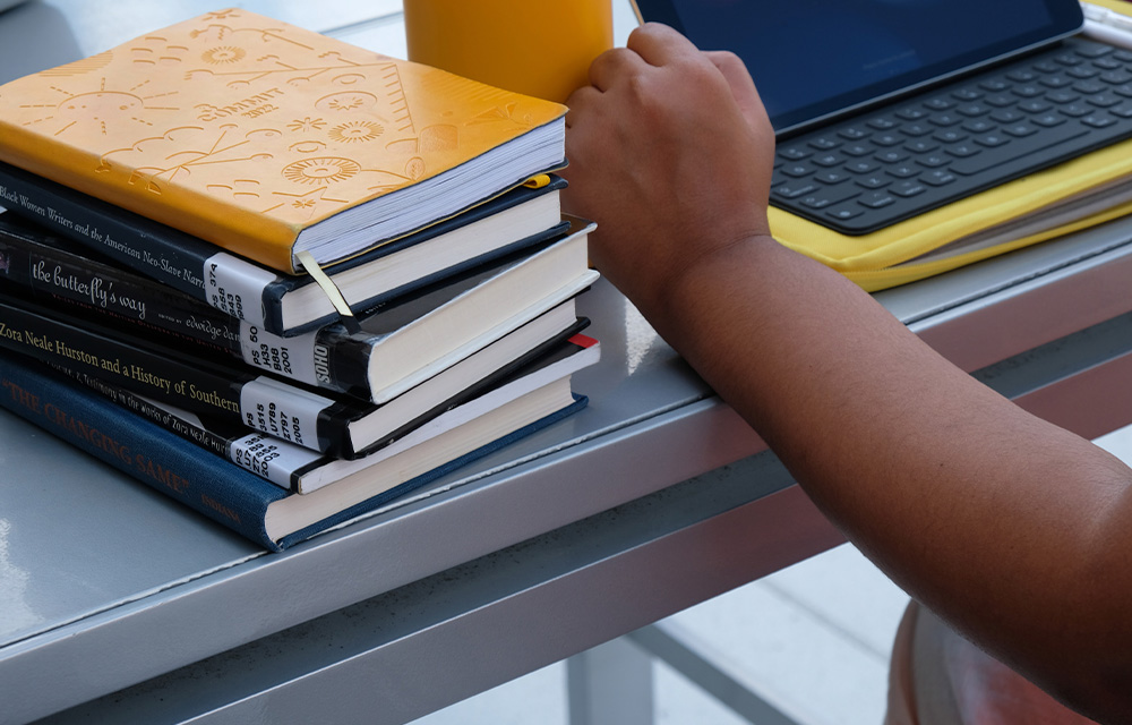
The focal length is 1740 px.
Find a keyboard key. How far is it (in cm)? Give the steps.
Position in the image: (1012, 152)
Endpoints: (951, 169), (1087, 130)
Apparent span = √((1087 − 951)² + (169 − 130)²) = 141 px
Actual span ≈ 7.0 cm
Depth = focal length × actual span ÷ apparent span = 1740 × 7.0 ÷ 141 = 86.4 cm
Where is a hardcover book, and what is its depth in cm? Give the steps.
Position in the image: (333, 470)
Endpoints: (61, 370), (595, 361)
Apparent span = √((595 − 61)² + (370 − 361)²) = 534 px
Actual span ≈ 21.0 cm
Depth = focal length × actual span ÷ apparent span = 1740 × 21.0 ÷ 534 = 68.4 cm
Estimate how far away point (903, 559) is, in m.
0.681
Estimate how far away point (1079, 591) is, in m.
0.638
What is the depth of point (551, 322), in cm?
71.8
